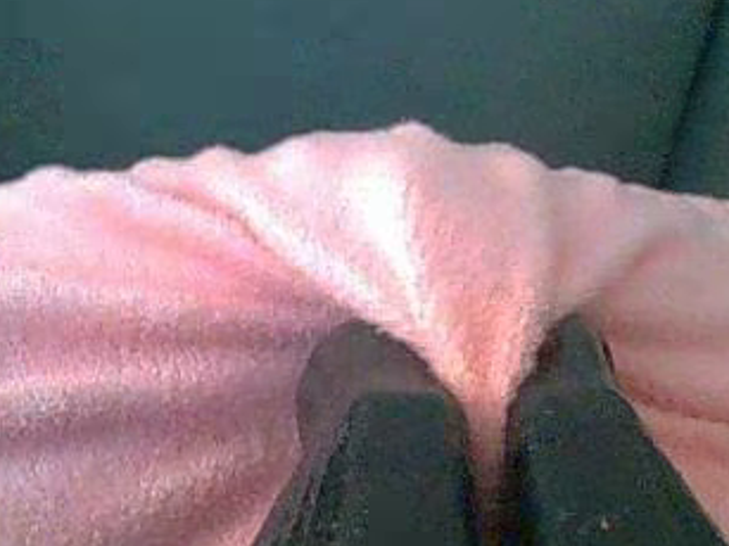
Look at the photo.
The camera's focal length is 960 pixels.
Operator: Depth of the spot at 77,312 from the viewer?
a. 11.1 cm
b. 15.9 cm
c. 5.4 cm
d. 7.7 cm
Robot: a
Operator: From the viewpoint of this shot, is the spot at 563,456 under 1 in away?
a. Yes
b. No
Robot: b
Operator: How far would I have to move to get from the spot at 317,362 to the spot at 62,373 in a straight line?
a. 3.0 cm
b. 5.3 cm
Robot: a
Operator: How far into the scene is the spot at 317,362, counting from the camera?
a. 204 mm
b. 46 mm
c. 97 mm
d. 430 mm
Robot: c
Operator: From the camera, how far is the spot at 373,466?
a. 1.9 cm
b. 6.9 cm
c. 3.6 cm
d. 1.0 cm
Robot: b
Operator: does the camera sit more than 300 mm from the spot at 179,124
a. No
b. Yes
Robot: b
